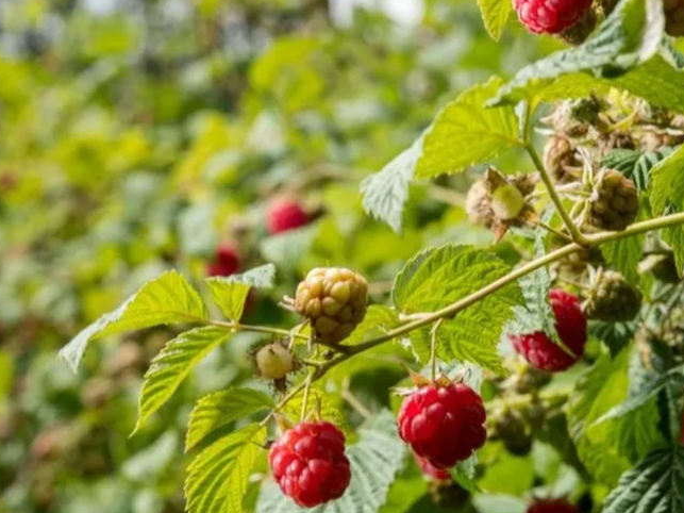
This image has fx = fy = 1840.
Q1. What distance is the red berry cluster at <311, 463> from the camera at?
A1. 43.8 centimetres.

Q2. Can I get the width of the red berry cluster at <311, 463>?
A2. 1.8 centimetres.

